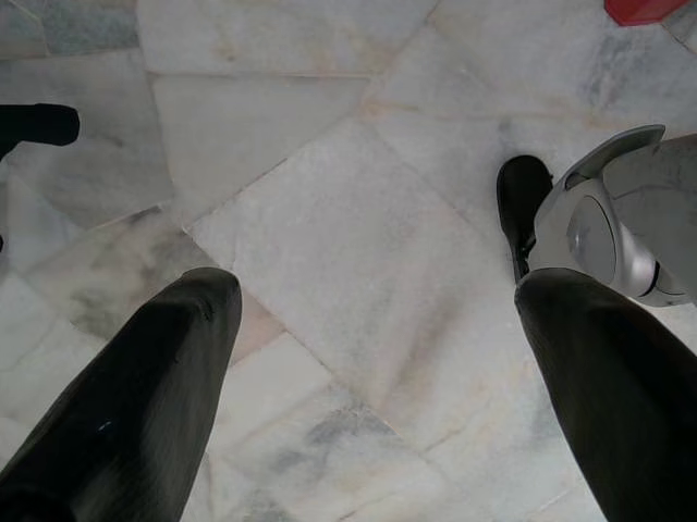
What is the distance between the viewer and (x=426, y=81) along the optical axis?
0.575 metres

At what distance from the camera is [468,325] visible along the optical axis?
631 millimetres

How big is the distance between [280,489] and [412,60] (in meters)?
0.706

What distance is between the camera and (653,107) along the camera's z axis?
0.539 metres

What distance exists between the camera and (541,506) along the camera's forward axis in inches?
26.36

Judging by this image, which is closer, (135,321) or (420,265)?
(135,321)

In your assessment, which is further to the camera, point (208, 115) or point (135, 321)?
point (208, 115)

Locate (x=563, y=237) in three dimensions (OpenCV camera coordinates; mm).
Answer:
(155, -16, 323)

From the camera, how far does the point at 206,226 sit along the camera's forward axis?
67.6 cm

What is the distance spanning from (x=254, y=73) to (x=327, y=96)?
0.359ft

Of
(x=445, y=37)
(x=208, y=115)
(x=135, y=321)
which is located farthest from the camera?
(x=208, y=115)

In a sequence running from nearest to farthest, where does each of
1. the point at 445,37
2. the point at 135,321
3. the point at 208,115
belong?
1. the point at 135,321
2. the point at 445,37
3. the point at 208,115

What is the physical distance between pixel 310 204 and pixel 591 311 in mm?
576

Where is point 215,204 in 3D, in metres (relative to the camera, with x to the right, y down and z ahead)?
(-0.206, -0.081, 0.666)

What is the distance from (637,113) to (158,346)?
64.2 cm

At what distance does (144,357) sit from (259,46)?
2.067ft

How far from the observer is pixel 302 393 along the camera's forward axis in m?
0.703

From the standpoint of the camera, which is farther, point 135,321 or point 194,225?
point 194,225

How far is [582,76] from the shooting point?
54.5cm

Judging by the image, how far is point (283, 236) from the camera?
654mm

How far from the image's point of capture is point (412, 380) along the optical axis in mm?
664

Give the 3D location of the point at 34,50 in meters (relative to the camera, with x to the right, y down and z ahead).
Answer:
(-0.490, -0.322, 0.681)

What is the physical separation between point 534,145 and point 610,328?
558mm
